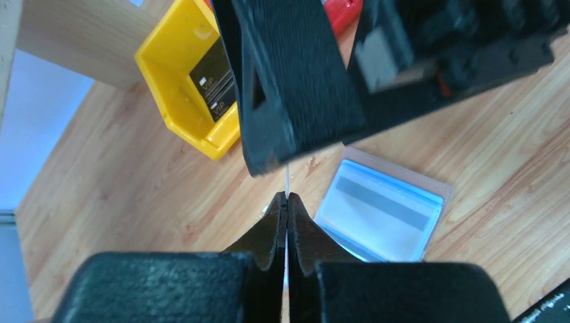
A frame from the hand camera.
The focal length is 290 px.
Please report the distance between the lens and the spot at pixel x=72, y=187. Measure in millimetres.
563 millimetres

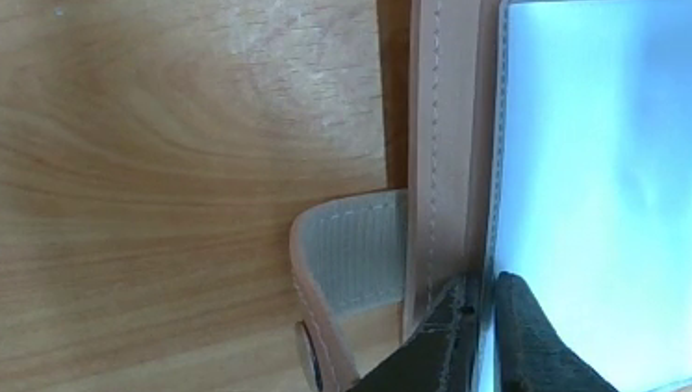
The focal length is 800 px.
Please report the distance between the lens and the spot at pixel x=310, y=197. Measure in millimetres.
137 millimetres

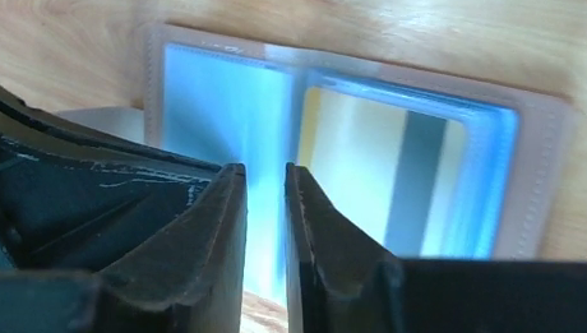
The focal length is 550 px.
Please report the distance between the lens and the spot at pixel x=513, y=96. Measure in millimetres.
168 millimetres

